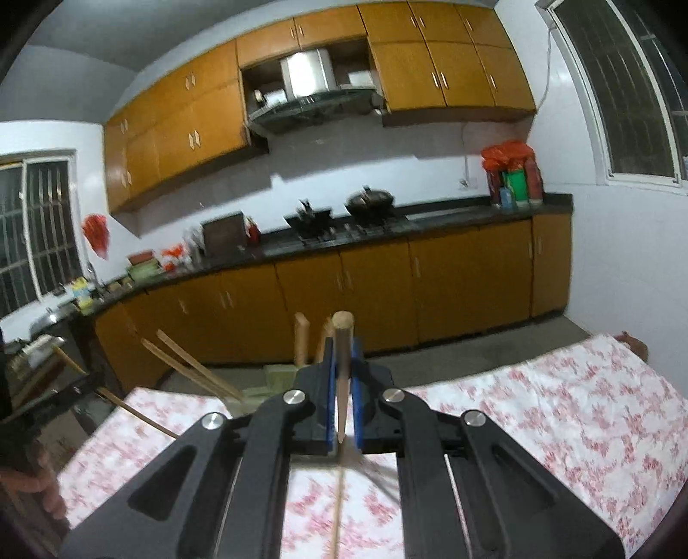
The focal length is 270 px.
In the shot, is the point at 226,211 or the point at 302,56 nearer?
the point at 302,56

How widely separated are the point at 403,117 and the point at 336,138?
525 millimetres

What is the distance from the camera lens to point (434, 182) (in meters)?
1.788

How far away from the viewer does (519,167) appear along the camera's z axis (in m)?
1.435

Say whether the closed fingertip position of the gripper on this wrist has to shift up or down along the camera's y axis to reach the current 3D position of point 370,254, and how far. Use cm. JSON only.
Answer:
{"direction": "up", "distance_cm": 17.5}

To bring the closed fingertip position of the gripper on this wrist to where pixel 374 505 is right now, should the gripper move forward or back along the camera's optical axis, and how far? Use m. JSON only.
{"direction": "forward", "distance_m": 0.109}

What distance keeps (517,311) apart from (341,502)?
163.8cm

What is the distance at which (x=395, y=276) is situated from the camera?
1.439 m

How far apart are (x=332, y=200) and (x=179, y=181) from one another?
1.294 metres

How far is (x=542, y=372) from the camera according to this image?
1.225 feet

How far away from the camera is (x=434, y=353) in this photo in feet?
4.994

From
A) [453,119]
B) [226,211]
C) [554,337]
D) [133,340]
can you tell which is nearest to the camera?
[554,337]

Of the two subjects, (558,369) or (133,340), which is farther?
(133,340)

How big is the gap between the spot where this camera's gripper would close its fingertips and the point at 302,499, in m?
0.290

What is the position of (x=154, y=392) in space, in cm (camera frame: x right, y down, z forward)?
(-49.4, 29.5, 51.9)

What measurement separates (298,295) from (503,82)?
2.021 metres

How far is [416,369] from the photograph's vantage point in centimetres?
141.6

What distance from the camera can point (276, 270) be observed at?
148.9 cm

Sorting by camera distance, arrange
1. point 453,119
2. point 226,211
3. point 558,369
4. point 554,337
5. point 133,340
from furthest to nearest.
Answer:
point 226,211
point 453,119
point 133,340
point 554,337
point 558,369

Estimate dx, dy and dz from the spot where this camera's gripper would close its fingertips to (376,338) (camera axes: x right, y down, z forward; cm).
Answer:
(20.6, 31.2, 143.6)

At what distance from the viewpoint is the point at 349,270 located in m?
1.452

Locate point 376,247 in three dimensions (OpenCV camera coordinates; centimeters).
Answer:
(18.1, -17.4, 140.2)

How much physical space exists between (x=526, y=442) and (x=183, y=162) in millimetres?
2196

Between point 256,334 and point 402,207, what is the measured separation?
135.5 cm

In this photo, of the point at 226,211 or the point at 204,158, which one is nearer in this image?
the point at 204,158

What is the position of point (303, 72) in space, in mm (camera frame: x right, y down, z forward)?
(-261, -1394, 1354)

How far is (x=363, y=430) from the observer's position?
68mm
